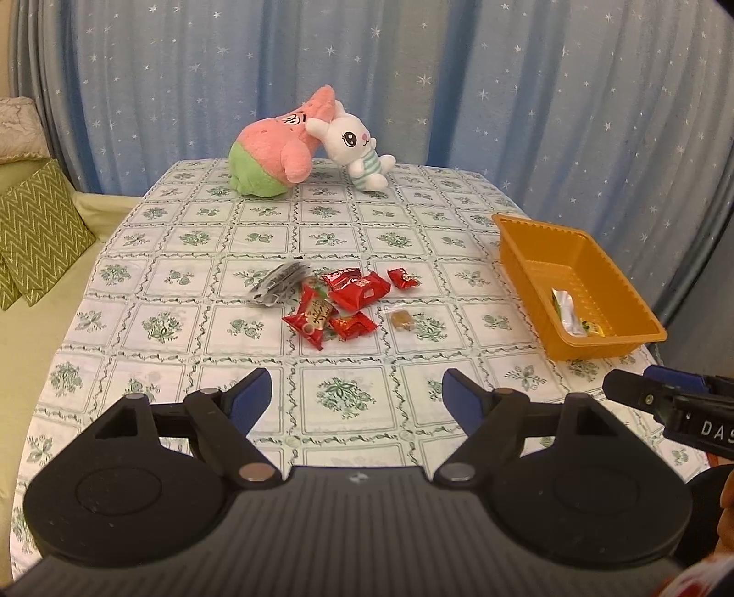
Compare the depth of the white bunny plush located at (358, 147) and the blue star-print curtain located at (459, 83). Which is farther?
The blue star-print curtain
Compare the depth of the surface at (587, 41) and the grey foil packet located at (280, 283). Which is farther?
The surface at (587, 41)
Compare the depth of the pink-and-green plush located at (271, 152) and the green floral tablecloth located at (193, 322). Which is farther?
The pink-and-green plush
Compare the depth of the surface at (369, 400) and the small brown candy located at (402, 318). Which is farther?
The small brown candy located at (402, 318)
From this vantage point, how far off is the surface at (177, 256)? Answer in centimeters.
42.9 centimeters
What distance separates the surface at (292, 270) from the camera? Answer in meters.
0.397 meters
